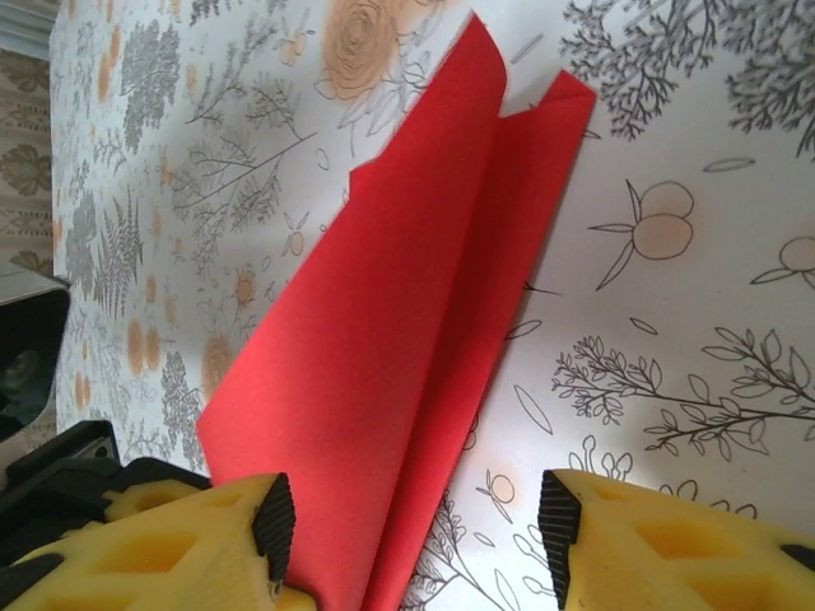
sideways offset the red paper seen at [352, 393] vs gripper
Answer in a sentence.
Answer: Compared with the fingertips, the red paper sits off to the side by 0.015 m left.
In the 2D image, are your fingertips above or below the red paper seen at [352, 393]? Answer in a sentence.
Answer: The fingertips appear below the red paper seen at [352, 393] in the 2D image.
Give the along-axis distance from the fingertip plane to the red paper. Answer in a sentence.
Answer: To be level with the red paper, the gripper must still advance 0.025 m.
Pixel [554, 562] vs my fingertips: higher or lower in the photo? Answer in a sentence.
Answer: Pixel [554, 562] is lower in the photo.
